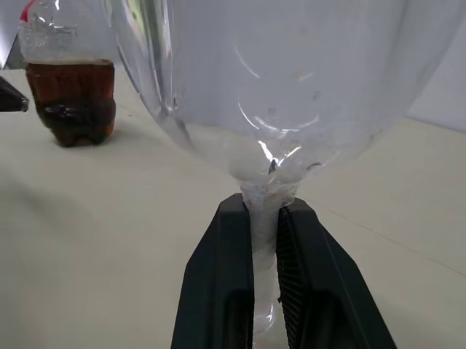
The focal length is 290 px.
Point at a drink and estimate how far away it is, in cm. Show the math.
Location: (73, 94)
Opposite edges: (69, 64), (73, 145)
Size in pixels = √((73 - 69)² + (145 - 64)²) = 81 px
Physical size ≈ 8.4 cm
Distance from the camera = focal length × physical size / size in pixels = 290 × 8.4 / 81 = 30.1 cm
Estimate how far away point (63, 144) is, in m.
0.311
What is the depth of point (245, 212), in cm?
7.6
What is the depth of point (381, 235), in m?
0.212
